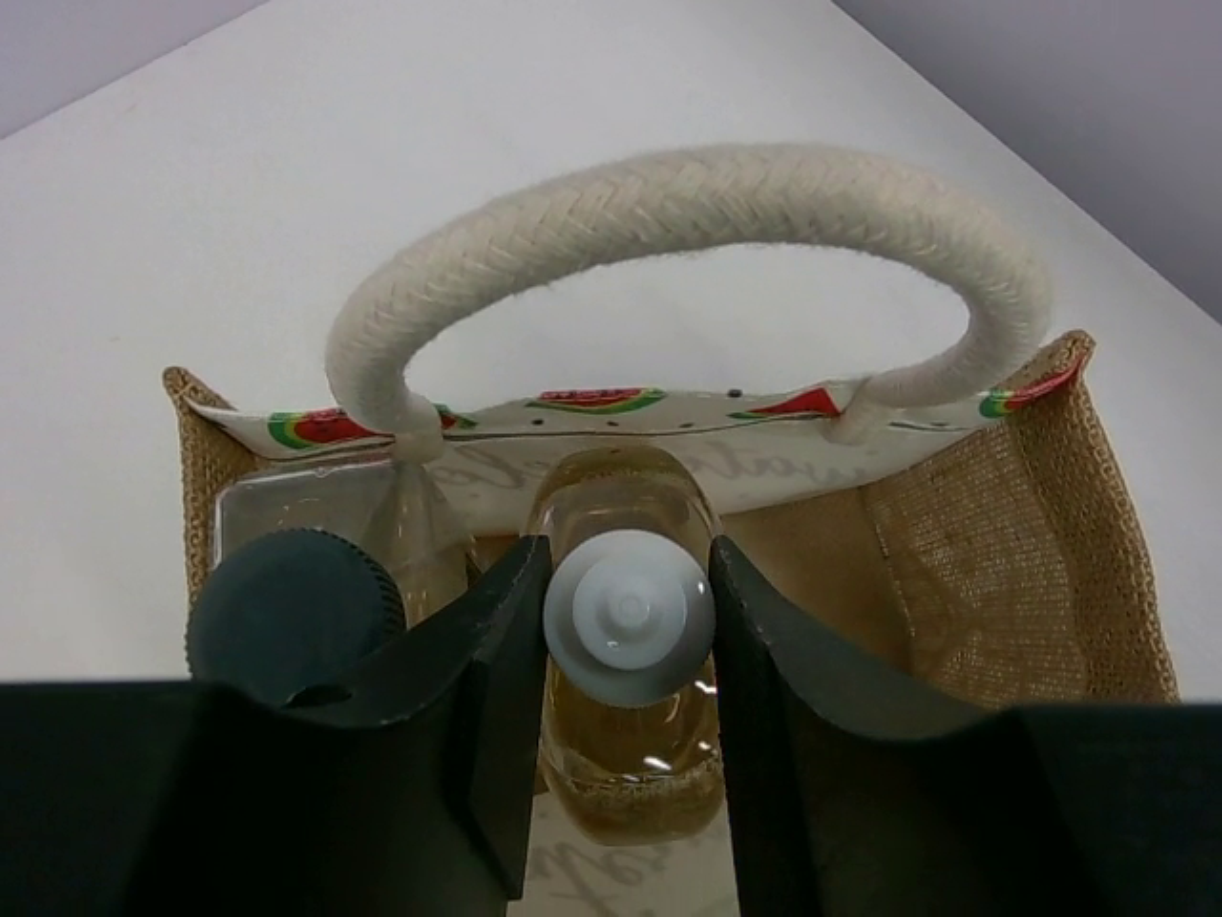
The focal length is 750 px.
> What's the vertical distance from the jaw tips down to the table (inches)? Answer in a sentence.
To bring its tips level with the table, the hand must descend 6.5 inches.
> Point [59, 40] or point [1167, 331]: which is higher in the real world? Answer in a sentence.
Of point [59, 40] and point [1167, 331], point [59, 40] is higher.
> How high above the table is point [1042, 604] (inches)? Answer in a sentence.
Relative to the table, the height of point [1042, 604] is 4.4 inches.
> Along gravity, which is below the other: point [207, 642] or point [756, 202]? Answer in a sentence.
The one that's lower is point [207, 642].
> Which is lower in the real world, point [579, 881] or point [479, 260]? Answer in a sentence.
Of point [579, 881] and point [479, 260], point [579, 881] is lower.
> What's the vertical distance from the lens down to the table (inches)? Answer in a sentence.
The camera is 12.3 inches above the table.
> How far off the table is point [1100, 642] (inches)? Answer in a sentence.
Point [1100, 642] is 5.3 inches above the table.
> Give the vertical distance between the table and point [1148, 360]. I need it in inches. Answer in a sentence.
Point [1148, 360] is 0.0 inches above the table.
